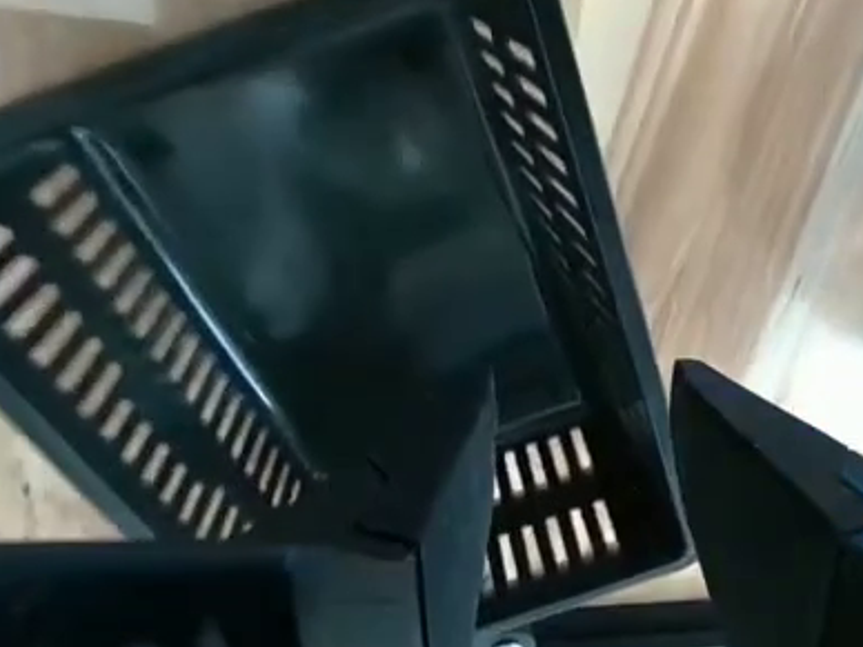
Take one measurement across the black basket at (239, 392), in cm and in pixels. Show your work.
Real size: about 11.5 cm
Edge pixels: (31, 440), (622, 238)
Size in the image = sqrt((622 - 31)^2 + (440 - 238)^2) = 625 px
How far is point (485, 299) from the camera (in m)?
0.198
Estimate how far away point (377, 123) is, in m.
0.167
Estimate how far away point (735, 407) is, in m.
0.087
